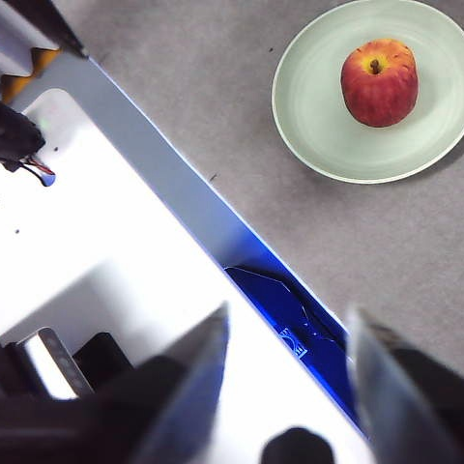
The span of the apple from edge to edge is 64mm.
The camera sees the apple at a depth of 375mm.
The green plate @ column 346, row 150 and the apple @ column 378, row 72 are 85mm apart.
